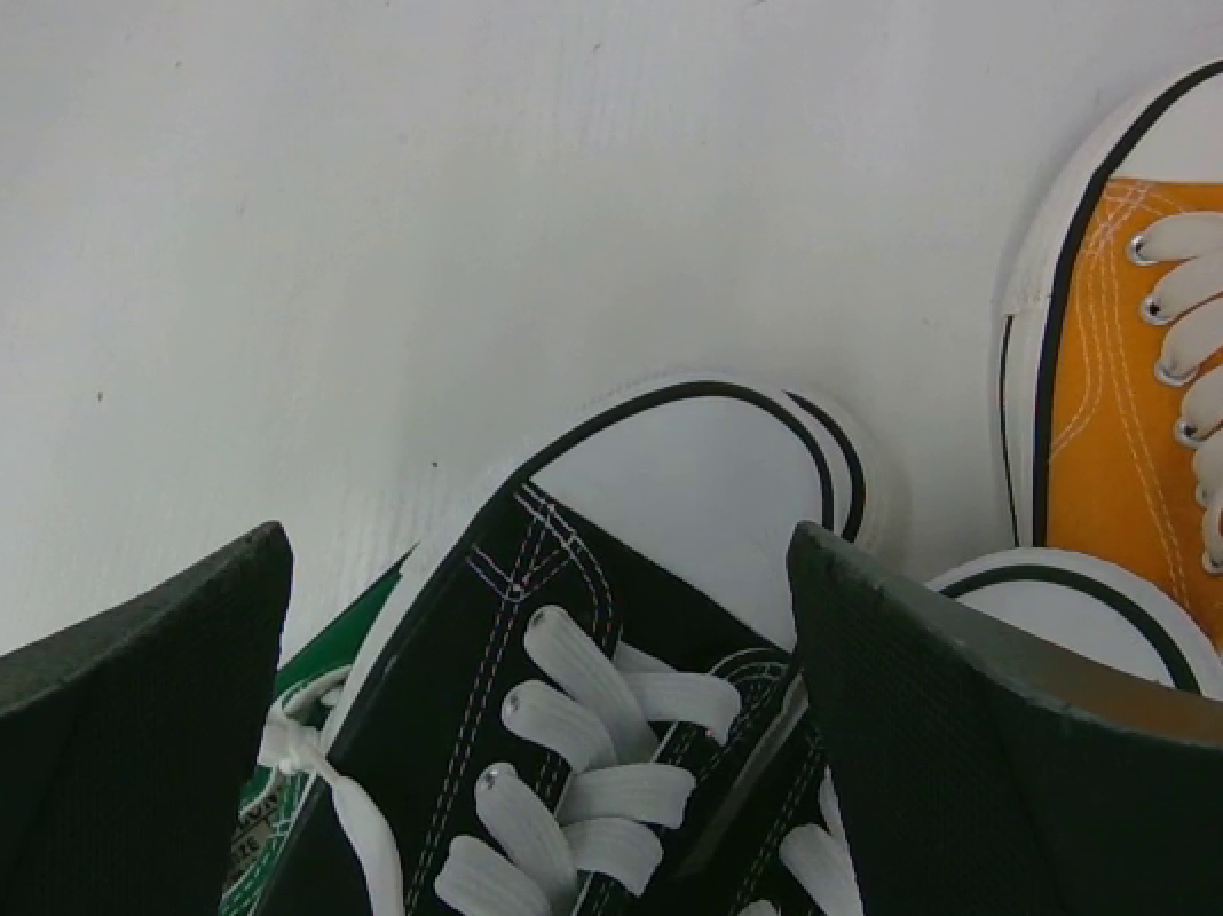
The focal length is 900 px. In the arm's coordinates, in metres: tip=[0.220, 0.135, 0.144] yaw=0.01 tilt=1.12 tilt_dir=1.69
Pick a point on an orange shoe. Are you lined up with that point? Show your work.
Orange shoe: at (1169, 372)
Going straight down, the gripper lands at: (577, 564)
Error right in the image ≈ 0.140 m
Error up in the image ≈ 0.048 m
Image right, in the arm's axes = (cos(yaw), sin(yaw)) = (cos(0.01), sin(0.01)) = (1.000, 0.010)
Image up, in the arm's axes = (-sin(yaw), cos(yaw)) = (-0.010, 1.000)
Move = error right × image right + error up × image up = 0.140 × (1.000, 0.010) + 0.048 × (-0.010, 1.000) = (0.140, 0.049) m
New position = tip + move = (0.220, 0.135) + (0.140, 0.049) = (0.360, 0.184) m
Length of the move = √(0.140² + 0.049²) = 0.148 m
Lined up (within 0.02 m)? 0.148 ≥ 0.02, so no
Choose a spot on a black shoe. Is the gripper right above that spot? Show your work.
Black shoe: at (573, 646)
Going straight down, the gripper lands at: (577, 564)
Error right in the image ≈ 0.001 m
Error up in the image ≈ -0.016 m
Image right, in the arm's axes = (cos(yaw), sin(yaw)) = (cos(0.01), sin(0.01)) = (1.000, 0.010)
Image up, in the arm's axes = (-sin(yaw), cos(yaw)) = (-0.010, 1.000)
Move = error right × image right + error up × image up = 0.001 × (1.000, 0.010) + (-0.016) × (-0.010, 1.000) = (0.001, -0.016) m
New position = tip + move = (0.220, 0.135) + (0.001, -0.016) = (0.221, 0.119) m
Length of the move = √(0.001² + (-0.016)²) = 0.016 m
Lined up (within 0.02 m)? 0.016 < 0.02, so yes
